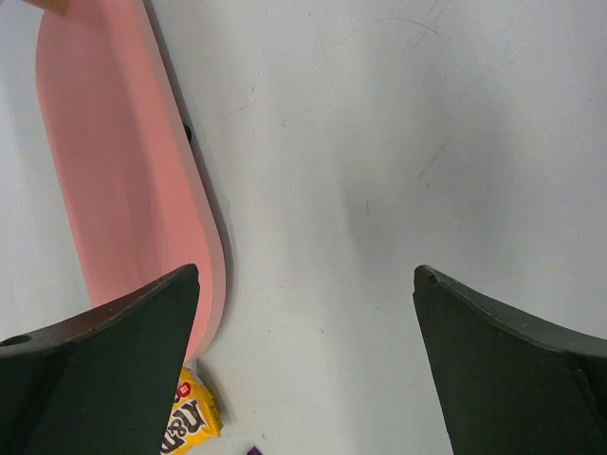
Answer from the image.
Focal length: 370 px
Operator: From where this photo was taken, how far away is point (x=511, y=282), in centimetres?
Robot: 19.6 centimetres from the camera.
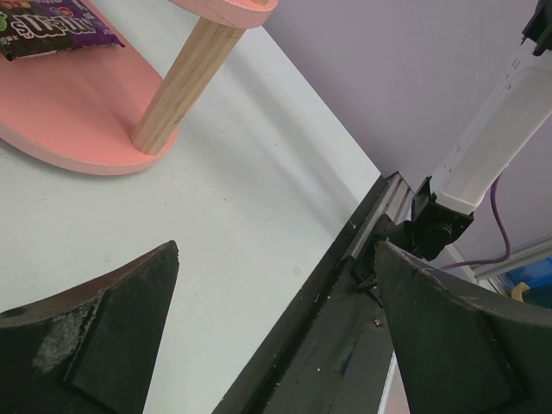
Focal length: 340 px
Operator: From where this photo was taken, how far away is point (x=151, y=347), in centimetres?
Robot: 11.9 centimetres from the camera.
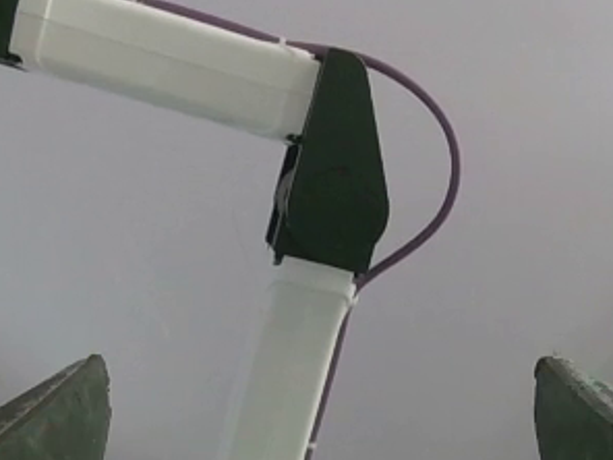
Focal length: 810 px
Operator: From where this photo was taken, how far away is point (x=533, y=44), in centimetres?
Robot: 86.9 centimetres from the camera.
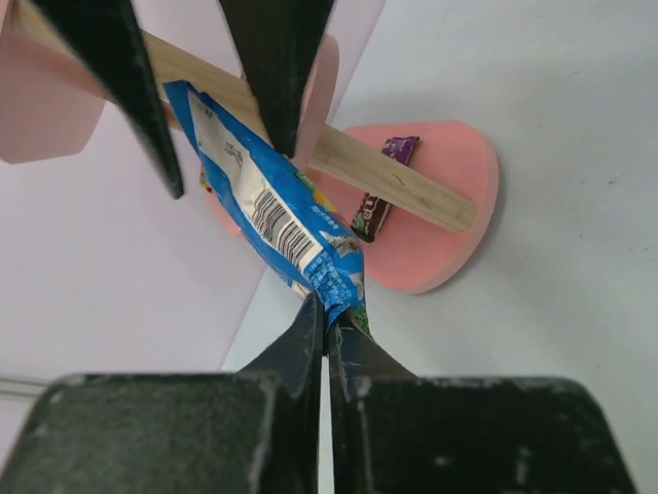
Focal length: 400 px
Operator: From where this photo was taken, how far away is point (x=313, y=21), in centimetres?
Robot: 13.2 centimetres from the camera.
